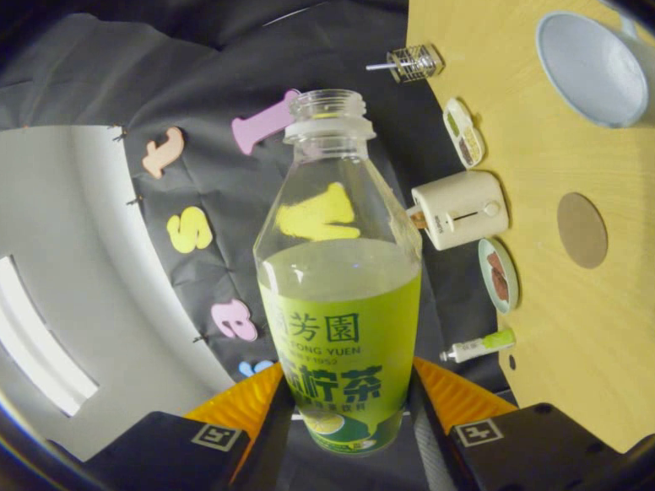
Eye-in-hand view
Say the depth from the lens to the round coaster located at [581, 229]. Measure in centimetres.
Around 25.6 centimetres.
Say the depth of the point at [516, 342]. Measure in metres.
It's 0.652 metres away.
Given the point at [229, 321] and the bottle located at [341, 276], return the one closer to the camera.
The bottle located at [341, 276] is the nearer one.
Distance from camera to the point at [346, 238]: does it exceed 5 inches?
No
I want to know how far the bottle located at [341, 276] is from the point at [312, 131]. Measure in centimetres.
I'd say 5.8 centimetres.
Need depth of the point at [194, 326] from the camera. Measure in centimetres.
122.3 centimetres, roughly.
